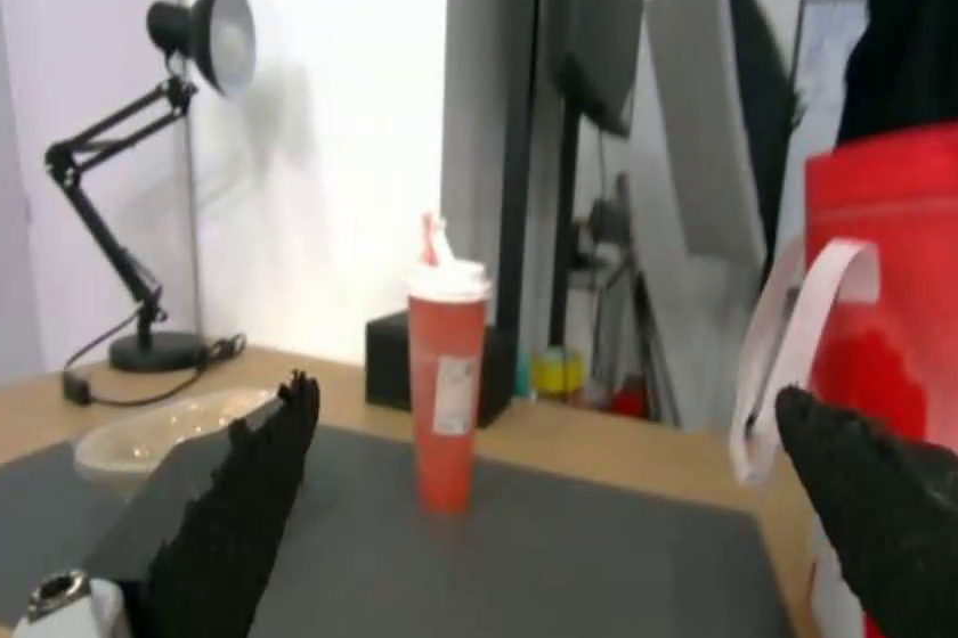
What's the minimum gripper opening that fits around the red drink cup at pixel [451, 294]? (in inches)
around 2.6 in

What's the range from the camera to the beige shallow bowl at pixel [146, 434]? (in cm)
around 53.1 cm

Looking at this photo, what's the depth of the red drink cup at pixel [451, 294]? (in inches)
around 20.1 in

